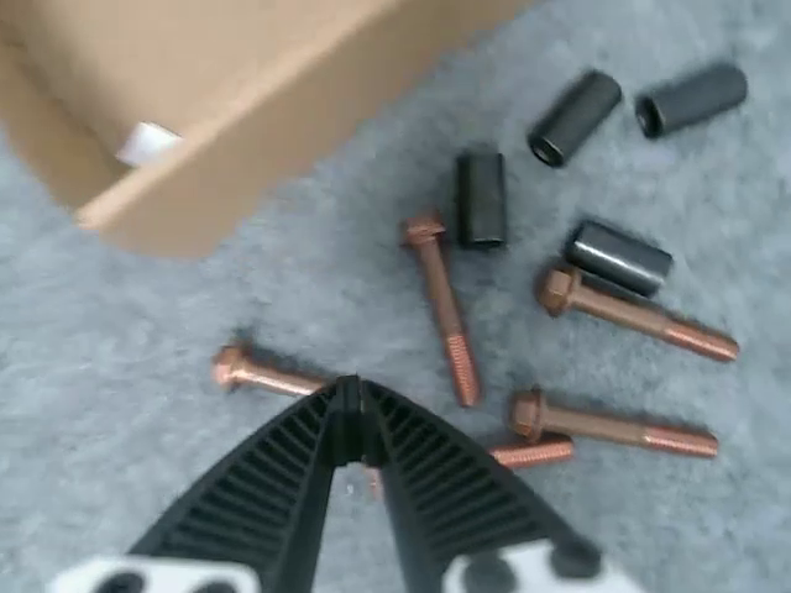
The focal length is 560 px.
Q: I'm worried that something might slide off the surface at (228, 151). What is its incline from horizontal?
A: approximately 90 deg
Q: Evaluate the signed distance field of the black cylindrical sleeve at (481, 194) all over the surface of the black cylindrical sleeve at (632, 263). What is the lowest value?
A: approximately 0.9 inches
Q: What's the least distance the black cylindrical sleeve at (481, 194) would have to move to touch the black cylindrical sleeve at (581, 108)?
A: approximately 0.5 inches
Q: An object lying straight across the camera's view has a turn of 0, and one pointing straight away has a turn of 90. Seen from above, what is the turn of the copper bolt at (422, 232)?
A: approximately 77 deg
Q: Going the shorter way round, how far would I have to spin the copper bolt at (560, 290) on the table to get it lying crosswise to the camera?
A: approximately 16 deg
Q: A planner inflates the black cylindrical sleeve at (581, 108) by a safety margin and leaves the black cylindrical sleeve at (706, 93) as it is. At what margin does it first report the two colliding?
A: approximately 0.3 inches
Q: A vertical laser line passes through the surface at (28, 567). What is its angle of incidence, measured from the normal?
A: approximately 0 deg
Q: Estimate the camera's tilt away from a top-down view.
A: approximately 6 deg
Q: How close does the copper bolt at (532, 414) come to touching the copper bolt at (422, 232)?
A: approximately 0.5 inches
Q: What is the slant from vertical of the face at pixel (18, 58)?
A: approximately 7 deg
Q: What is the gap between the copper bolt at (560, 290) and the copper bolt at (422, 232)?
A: approximately 1.1 inches
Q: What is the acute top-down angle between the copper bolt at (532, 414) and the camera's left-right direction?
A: approximately 15 deg
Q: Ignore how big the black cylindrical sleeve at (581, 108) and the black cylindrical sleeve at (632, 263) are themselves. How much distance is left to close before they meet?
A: approximately 0.9 inches
